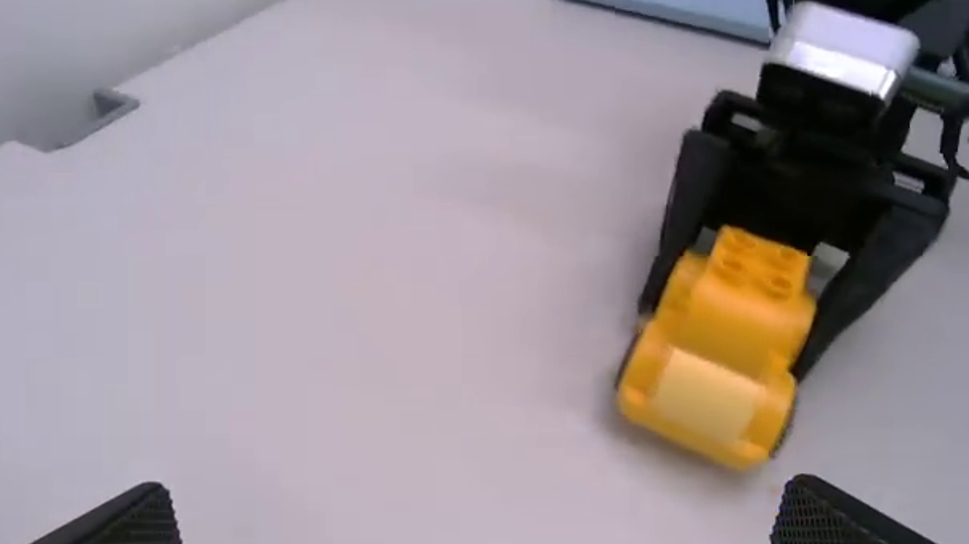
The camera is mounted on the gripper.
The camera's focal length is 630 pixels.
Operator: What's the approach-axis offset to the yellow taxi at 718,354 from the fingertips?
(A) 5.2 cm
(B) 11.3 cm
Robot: (B) 11.3 cm
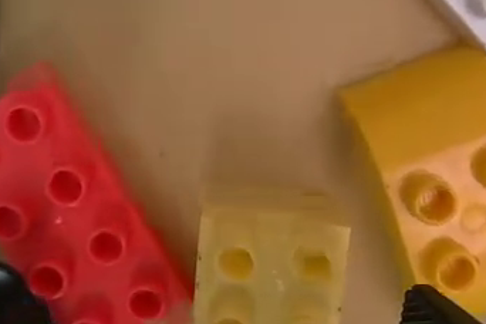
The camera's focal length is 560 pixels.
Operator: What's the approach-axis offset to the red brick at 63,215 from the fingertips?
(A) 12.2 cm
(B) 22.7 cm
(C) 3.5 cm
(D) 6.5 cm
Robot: (C) 3.5 cm
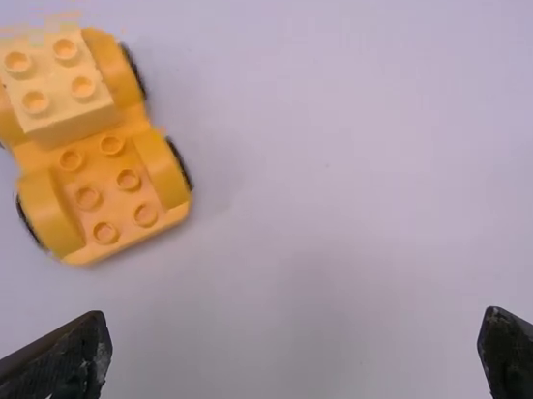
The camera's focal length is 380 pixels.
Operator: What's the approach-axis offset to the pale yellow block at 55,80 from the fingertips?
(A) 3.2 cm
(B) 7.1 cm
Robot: (B) 7.1 cm
